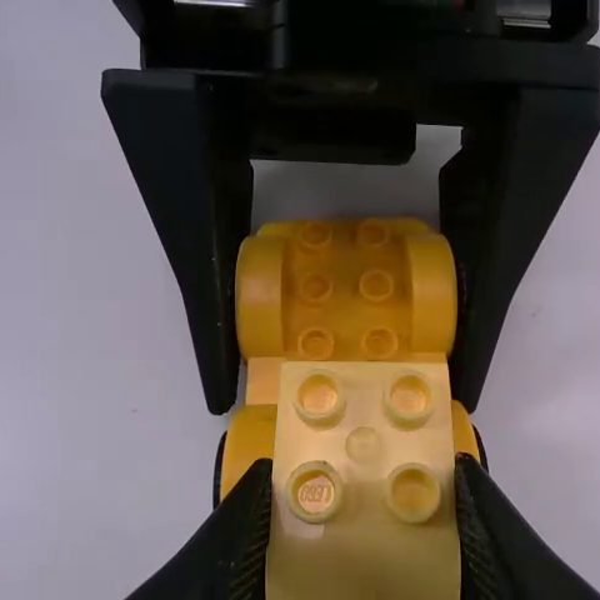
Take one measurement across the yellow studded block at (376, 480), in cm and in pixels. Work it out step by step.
Physical size ≈ 3.1 cm
Edges: (273, 480), (453, 480)
Size in pixels = 453 - 273 = 180 px
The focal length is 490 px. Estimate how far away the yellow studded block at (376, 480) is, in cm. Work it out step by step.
Depth = focal length · physical size / size in pixels = 490 · 3.1 / 180 = 8.4 cm
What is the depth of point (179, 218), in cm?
10.4
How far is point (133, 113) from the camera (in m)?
0.095
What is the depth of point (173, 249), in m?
0.106
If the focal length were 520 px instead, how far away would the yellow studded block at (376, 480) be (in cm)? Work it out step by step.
Depth = focal length · physical size / size in pixels = 520 · 3.1 / 180 = 9.0 cm
